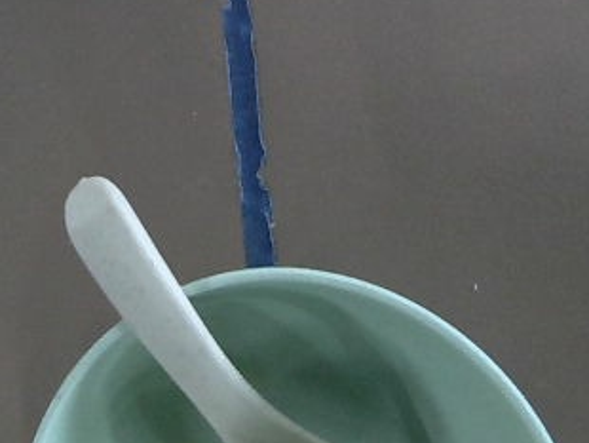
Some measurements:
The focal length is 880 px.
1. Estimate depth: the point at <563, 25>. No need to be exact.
11 in
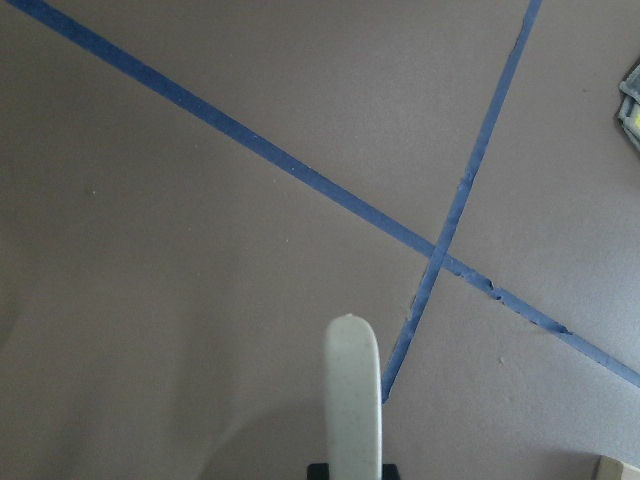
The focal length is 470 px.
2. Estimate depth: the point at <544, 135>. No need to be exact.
14 in
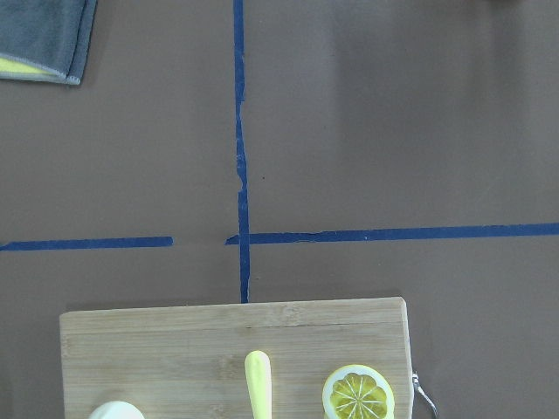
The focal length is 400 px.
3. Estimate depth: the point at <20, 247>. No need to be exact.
17 in
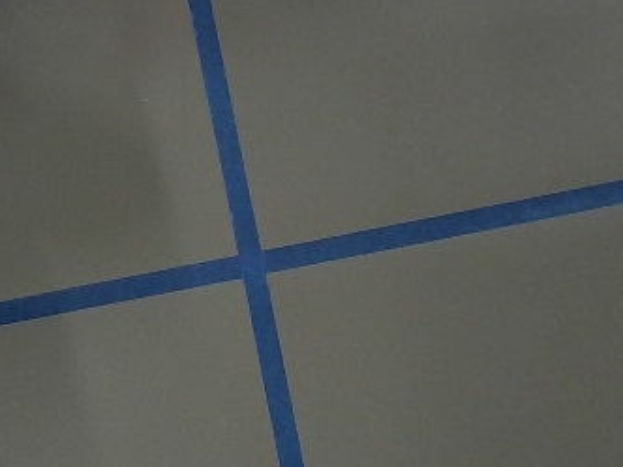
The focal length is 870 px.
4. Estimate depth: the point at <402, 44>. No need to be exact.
15 in
